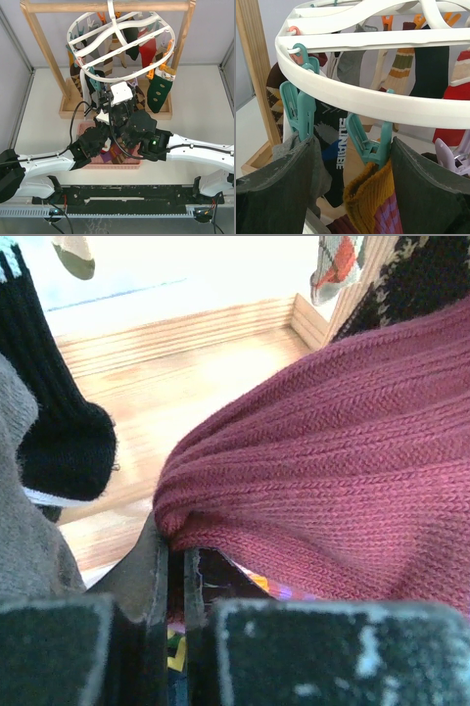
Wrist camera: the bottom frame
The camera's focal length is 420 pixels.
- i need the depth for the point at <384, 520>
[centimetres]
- ~9.1 cm
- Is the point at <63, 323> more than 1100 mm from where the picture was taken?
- nope
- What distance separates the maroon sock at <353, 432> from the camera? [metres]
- ~0.090 m
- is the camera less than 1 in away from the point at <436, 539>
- nope
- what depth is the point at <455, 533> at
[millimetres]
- ~89 mm
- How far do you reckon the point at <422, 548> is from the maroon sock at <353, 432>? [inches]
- ~1.1 in
